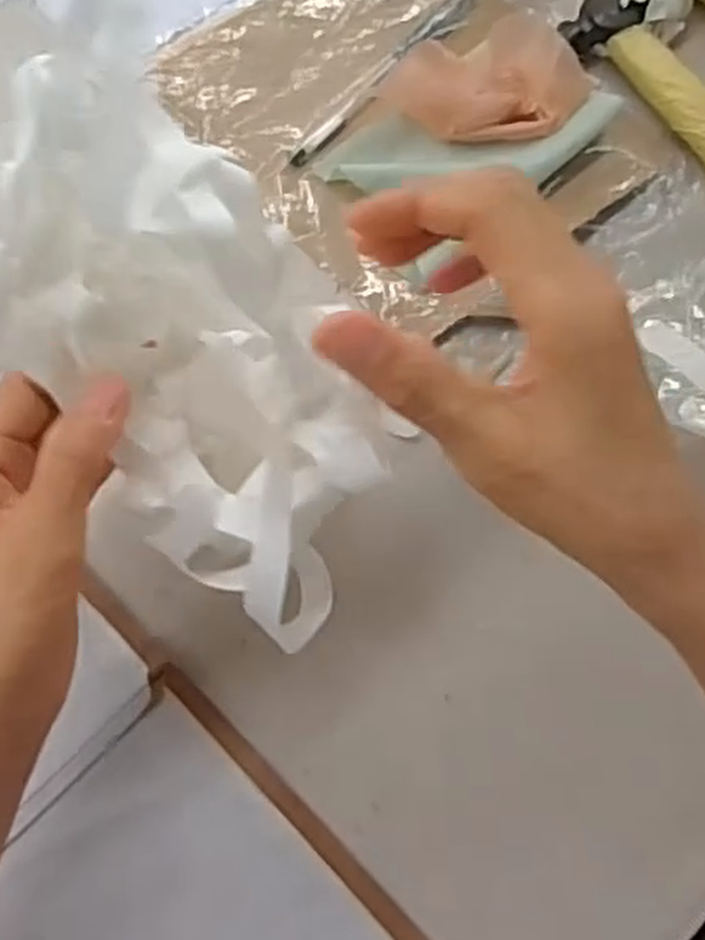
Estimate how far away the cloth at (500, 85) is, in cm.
45.9
